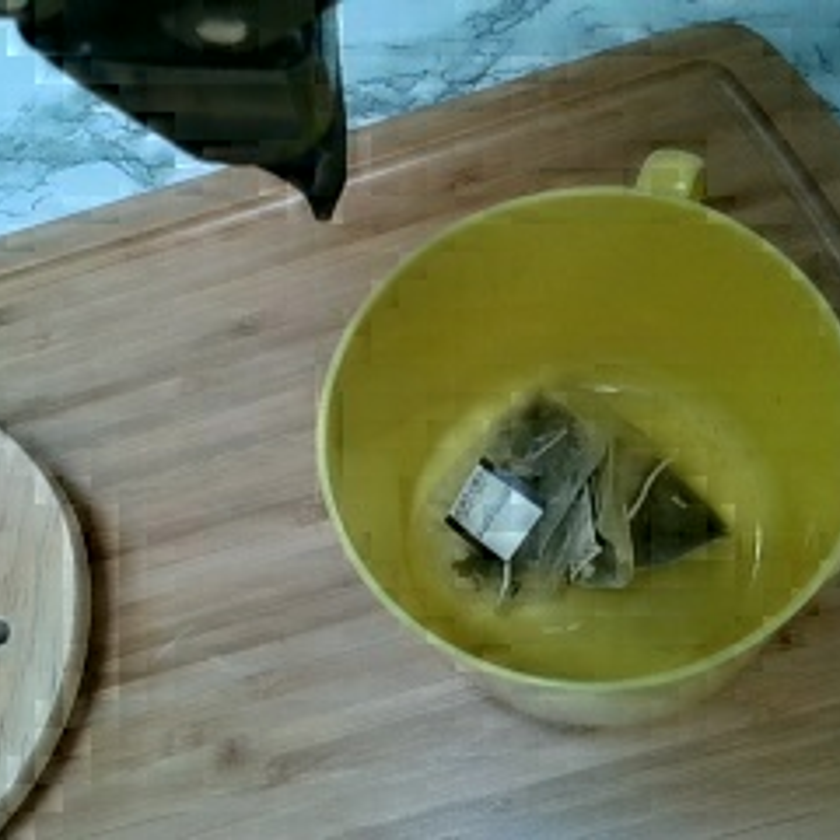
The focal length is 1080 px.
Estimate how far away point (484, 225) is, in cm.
23.6
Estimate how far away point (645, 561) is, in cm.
26.9
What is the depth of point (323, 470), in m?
0.218
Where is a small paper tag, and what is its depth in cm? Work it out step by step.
Location: (495, 516)
Edges: (462, 491), (528, 537)
Size in pixels = sqrt((528 - 462)^2 + (537 - 491)^2) = 80 px
True size ≈ 2.0 cm
Distance from the camera = focal length * true size / size in pixels = 1080 * 2.0 / 80 = 27.0 cm
